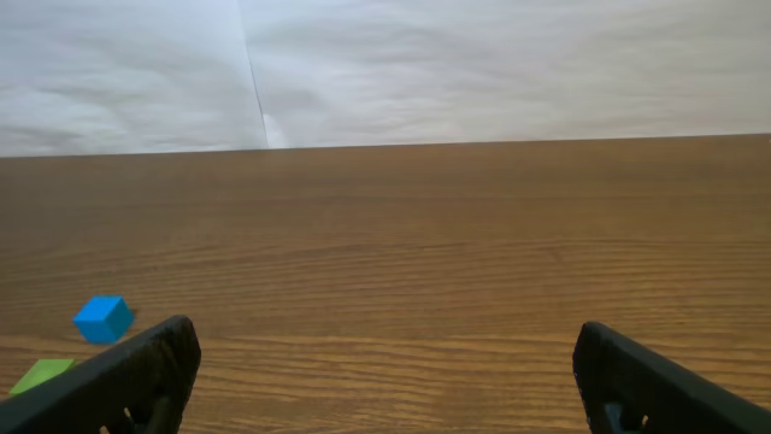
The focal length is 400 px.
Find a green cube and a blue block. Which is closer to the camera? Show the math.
Green cube: pixel (46, 368), depth ≈ 26.8 cm
Blue block: pixel (103, 320), depth ≈ 30.9 cm
Depths: 26.8 < 30.9
Closer to the camera: green cube
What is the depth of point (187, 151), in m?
0.655
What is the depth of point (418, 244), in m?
0.411
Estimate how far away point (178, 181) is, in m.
0.563
